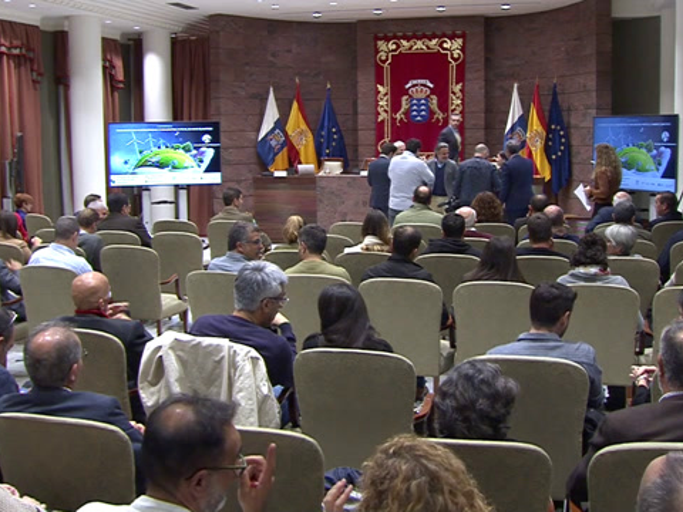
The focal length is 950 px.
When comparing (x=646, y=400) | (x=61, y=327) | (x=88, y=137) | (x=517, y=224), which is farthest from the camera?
(x=88, y=137)

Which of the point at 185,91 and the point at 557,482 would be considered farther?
the point at 185,91

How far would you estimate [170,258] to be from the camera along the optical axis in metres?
7.82

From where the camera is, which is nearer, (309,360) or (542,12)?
(309,360)

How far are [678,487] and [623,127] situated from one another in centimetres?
1071

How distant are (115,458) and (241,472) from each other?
2.39ft

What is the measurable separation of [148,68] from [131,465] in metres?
13.2

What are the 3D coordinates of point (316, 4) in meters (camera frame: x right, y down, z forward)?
(-0.37, -3.70, 14.07)

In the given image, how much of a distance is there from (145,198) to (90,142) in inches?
44.6

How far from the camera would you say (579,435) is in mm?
3570

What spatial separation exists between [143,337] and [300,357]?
111 centimetres

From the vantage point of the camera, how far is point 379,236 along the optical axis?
6967mm

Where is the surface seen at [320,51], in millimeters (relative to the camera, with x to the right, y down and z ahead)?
(-351, -3466, 16201)

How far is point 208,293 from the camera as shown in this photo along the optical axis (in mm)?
5948

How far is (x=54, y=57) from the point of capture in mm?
14661

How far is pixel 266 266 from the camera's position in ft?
14.0

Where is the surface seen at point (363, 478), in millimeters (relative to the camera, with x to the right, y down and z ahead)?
(45, 451, 1936)

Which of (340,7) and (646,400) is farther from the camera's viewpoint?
(340,7)

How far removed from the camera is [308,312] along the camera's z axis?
5538mm

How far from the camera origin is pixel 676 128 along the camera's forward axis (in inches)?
439

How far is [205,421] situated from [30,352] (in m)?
1.25

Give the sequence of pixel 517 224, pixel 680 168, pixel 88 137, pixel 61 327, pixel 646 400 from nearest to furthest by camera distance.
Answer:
pixel 61 327
pixel 646 400
pixel 517 224
pixel 680 168
pixel 88 137

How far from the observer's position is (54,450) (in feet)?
9.35
